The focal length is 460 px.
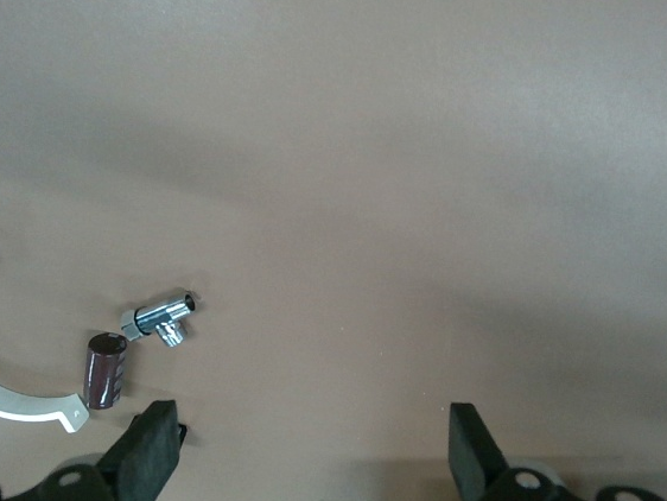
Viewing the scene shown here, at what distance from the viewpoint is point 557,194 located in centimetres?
34.2

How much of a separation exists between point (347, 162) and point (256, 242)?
9.4 cm

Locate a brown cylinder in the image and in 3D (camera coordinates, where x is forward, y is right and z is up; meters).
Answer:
(105,369), at (0.381, -0.189, -0.099)

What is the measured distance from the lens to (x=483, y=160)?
334 mm

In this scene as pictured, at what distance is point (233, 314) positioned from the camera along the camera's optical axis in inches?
15.23

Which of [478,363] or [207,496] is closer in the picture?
[478,363]

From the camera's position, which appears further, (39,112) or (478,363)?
(478,363)

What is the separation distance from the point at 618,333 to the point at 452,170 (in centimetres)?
21.1

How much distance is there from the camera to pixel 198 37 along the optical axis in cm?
30.6

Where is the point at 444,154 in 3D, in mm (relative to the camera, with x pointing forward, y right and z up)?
(332, 81, 69)

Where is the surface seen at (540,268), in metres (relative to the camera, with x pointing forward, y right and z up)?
(0.366, 0.167, -0.015)

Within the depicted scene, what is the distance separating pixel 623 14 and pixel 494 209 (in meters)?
0.149

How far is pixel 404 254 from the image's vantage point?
1.191 ft

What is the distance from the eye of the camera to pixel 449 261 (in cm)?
36.5

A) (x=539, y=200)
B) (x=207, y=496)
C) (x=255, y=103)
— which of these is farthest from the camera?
(x=207, y=496)

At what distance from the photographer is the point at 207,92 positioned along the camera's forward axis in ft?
1.047

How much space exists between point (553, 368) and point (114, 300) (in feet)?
1.260

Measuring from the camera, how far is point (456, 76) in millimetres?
312
